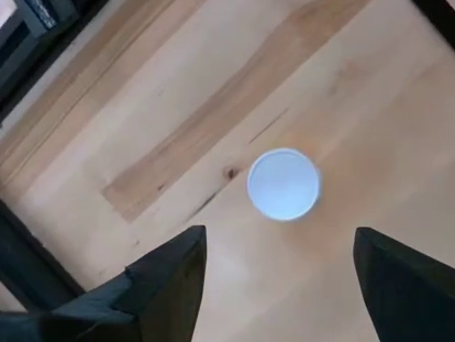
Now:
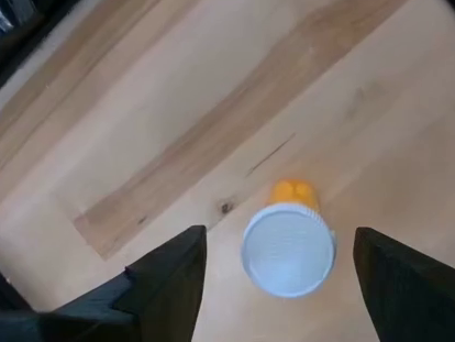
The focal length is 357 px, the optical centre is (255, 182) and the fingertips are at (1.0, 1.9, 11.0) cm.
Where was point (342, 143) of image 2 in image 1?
[327, 115]
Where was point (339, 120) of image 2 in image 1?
[323, 96]
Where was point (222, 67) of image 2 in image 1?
[226, 55]
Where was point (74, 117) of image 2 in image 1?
[101, 100]
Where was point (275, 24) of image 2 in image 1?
[269, 18]
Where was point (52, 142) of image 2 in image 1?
[83, 123]
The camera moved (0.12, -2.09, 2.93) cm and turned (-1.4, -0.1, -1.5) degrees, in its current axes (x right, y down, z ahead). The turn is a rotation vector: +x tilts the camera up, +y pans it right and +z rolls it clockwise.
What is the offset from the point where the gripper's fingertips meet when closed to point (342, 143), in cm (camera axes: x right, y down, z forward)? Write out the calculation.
Same point in image 1: (327, 115)
Lens distortion: small
Corrected for the turn = (327, 115) rotated by (1.4, 0.1, 1.5) degrees = (330, 108)
Shift in y = 108 − 143 = -35 px
Pixels from centre = 108 − 182 = -74 px
Depth = (focal length × move down − pixels from centre × move ahead) ÷ shift = (357 × (-2.09) − (-74) × 2.93) ÷ (-35) = (-746.13 − (-216.82)) ÷ (-35) = -529.31 ÷ (-35) = 15.1 cm
Right of the camera = (x − centre x) × depth ÷ focal length = (342 − 255) × 15.1 ÷ 357 = 3.7 cm
Down from the camera = (y − centre y) × depth ÷ focal length = (143 − 182) × 15.1 ÷ 357 = -1.6 cm
Offset = (right, down, depth) − fingertips = (3.7, -1.6, 15.1) − (1.0, 1.9, 11.0) = (2.7, -3.5, 4.1) cm
Between the fingers? no
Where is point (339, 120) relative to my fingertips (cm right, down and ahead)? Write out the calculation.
Same point in image 1: (323, 96)
Lens distortion: small
Corrected for the turn = (323, 96) rotated by (1.4, 0.1, 1.5) degrees = (326, 89)
Shift in y = 89 − 120 = -31 px
Pixels from centre = 89 − 182 = -93 px
Depth = (focal length × move down − pixels from centre × move ahead) ÷ shift = (357 × (-2.09) − (-93) × 2.93) ÷ (-31) = (-746.13 − (-272.49)) ÷ (-31) = -473.64 ÷ (-31) = 15.3 cm
Right of the camera = (x − centre x) × depth ÷ focal length = (339 − 255) × 15.3 ÷ 357 = 3.6 cm
Down from the camera = (y − centre y) × depth ÷ focal length = (120 − 182) × 15.3 ÷ 357 = -2.7 cm
Offset = (right, down, depth) − fingertips = (3.6, -2.7, 15.3) − (1.0, 1.9, 11.0) = (2.6, -4.6, 4.3) cm
Between the fingers? no
